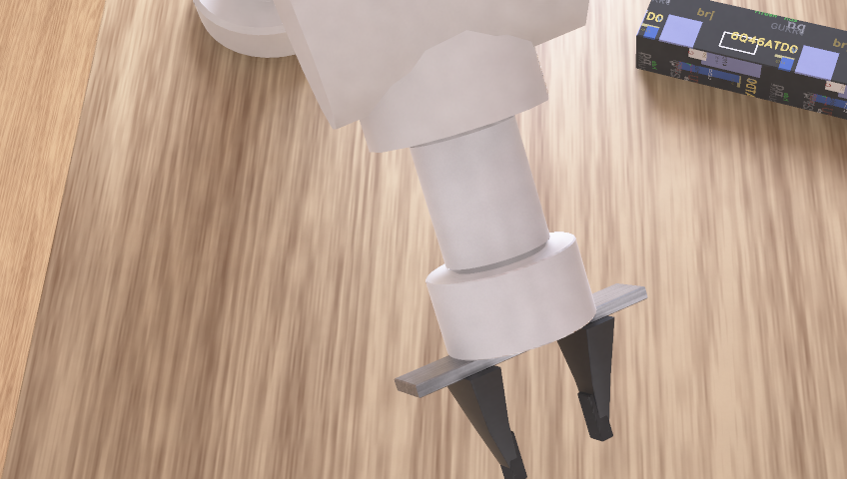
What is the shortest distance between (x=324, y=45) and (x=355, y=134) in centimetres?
46.1

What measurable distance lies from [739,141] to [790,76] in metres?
0.056

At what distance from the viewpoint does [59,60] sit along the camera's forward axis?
222.6cm

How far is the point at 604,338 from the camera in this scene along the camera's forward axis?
0.583m

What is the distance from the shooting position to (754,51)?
0.909 metres

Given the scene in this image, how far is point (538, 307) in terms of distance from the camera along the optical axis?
54.7 centimetres

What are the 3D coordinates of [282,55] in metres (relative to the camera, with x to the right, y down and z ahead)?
(-0.107, -0.140, 1.005)

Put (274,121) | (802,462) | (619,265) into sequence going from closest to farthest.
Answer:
(802,462) → (619,265) → (274,121)

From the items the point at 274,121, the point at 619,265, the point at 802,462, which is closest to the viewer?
the point at 802,462

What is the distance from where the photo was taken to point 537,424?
834mm

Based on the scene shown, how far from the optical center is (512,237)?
0.552 m

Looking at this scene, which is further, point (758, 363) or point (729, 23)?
point (729, 23)

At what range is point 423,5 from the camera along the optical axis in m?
0.509

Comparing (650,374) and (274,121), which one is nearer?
(650,374)

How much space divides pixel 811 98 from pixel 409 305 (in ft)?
1.022

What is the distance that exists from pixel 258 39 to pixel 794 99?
391 mm

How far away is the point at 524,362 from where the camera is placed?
0.856 metres

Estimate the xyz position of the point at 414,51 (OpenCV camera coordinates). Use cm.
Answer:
(-0.4, -7.4, 51.9)

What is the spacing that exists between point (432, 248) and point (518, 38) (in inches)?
15.01

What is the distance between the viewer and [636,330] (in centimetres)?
85.7

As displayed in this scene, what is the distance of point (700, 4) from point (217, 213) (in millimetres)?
373

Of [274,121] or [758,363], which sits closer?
[758,363]

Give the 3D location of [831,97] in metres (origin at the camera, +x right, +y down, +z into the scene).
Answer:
(0.278, -0.097, 0.903)
